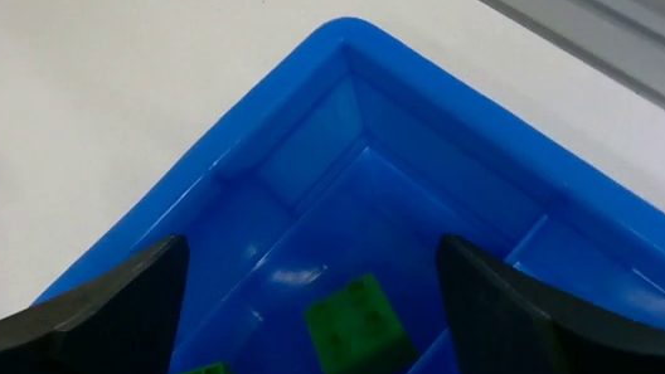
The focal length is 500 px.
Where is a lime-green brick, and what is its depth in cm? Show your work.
Pixel: (363, 345)
Opposite edges: (319, 357), (396, 314)
Apparent size = √((396 - 319)² + (357 - 314)²) = 88 px
Real size ≈ 3.2 cm
Depth = focal length · real size / apparent size = 500 · 3.2 / 88 = 18.2 cm
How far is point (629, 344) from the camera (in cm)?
6.7
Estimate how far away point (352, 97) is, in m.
0.193
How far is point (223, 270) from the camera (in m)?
0.200
